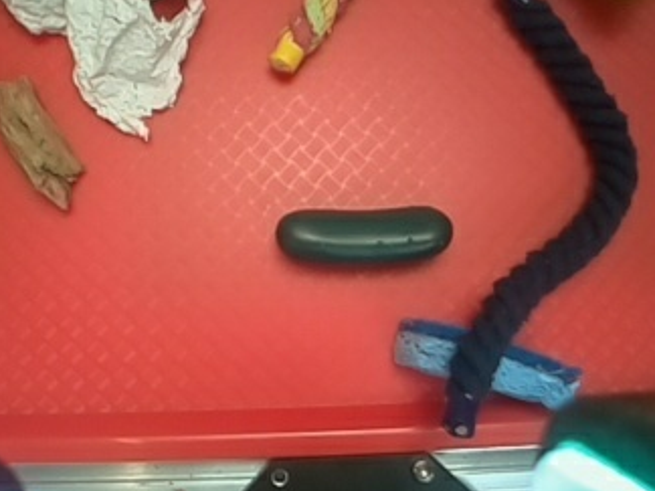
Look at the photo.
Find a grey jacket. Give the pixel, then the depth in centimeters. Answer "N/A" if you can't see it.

N/A

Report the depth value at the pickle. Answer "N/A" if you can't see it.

28.4 cm

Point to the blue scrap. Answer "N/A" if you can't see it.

[431, 352]

